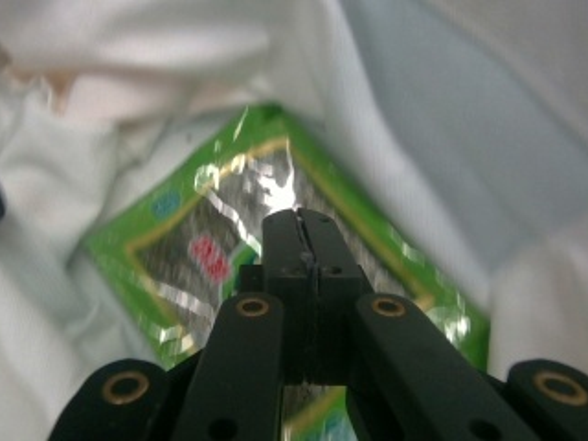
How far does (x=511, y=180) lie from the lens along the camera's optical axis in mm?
127

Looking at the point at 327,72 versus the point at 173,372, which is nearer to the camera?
the point at 173,372

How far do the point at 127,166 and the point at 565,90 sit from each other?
0.564 ft

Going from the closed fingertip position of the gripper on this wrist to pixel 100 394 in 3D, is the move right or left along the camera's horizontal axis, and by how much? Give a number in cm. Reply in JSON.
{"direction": "left", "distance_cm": 2.6}

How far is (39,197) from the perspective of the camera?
0.157 meters

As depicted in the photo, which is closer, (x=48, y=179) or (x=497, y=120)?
(x=497, y=120)

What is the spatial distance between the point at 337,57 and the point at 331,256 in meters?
0.081

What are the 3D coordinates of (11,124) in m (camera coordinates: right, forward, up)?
(-0.119, 0.158, 0.041)

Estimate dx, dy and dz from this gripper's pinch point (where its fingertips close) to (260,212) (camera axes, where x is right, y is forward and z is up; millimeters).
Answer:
(-14, 57, 10)

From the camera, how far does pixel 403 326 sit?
2.66 inches

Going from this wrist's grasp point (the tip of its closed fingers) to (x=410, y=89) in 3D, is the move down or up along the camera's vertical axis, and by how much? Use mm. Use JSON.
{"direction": "up", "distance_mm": 50}

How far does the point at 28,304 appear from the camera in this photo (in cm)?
13.2

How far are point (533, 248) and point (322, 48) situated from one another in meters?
0.096

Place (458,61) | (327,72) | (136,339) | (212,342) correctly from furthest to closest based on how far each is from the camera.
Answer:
(136,339) → (327,72) → (458,61) → (212,342)

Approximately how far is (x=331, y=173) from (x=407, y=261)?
48 mm

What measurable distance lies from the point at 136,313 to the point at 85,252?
41 mm

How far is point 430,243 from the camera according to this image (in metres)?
0.157

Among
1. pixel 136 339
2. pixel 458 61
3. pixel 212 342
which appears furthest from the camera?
pixel 136 339

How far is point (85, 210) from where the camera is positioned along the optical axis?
0.164 m

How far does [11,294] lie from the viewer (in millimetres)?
131

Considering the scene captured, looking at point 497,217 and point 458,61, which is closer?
point 458,61

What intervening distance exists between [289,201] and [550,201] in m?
0.091

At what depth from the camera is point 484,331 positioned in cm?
15.2

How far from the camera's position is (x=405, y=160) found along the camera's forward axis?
147 millimetres

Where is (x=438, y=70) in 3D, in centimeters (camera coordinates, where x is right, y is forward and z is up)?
(4.4, 12.5, 4.5)

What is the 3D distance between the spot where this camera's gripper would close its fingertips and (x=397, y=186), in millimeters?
58

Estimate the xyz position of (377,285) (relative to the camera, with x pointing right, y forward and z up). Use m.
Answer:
(0.032, 0.158, -0.025)
